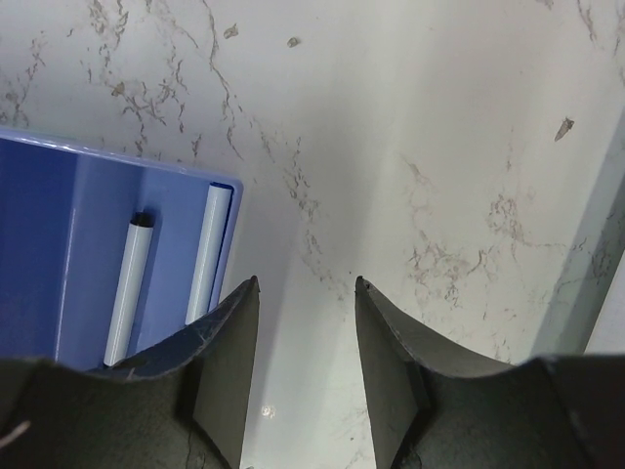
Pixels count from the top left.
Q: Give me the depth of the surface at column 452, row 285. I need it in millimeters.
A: 202 mm
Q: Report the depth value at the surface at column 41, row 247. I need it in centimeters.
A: 16.9 cm
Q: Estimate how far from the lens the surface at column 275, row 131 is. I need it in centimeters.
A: 17.7 cm
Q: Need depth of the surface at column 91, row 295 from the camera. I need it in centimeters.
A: 17.6 cm
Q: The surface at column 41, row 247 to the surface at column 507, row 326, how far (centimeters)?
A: 23.8 cm
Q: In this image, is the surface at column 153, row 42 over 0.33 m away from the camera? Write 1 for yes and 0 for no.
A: 0
